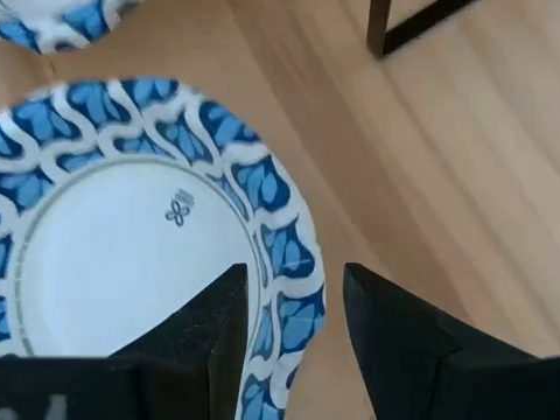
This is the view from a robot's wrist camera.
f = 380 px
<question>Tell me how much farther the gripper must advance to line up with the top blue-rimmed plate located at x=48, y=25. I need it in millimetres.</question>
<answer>Estimated 89 millimeters.</answer>
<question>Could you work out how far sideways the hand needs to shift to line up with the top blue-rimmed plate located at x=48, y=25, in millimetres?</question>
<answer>About 107 millimeters left.</answer>
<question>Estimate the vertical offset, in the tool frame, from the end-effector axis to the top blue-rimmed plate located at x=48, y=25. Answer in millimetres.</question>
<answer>Move 75 millimeters up.</answer>
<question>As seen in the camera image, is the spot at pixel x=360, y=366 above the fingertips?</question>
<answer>No.</answer>
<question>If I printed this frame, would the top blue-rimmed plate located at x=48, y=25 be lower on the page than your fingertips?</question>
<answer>No.</answer>
